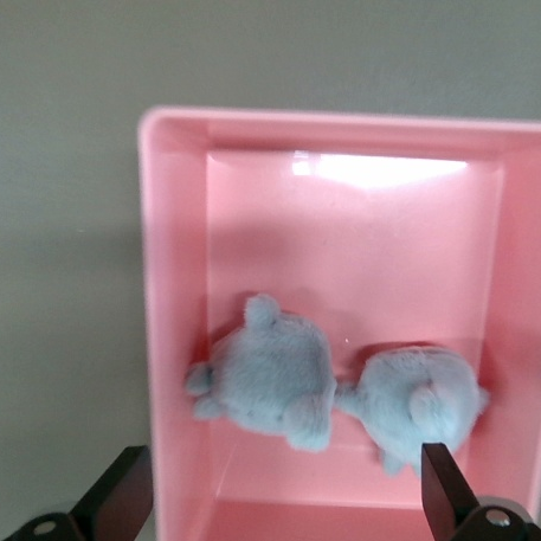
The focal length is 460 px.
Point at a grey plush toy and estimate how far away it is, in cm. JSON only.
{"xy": [268, 379], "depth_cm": 30.3}
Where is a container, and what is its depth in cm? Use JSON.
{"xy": [399, 231], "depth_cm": 34.2}
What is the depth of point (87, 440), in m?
0.386
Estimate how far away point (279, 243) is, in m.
0.346
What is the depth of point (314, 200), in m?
0.339
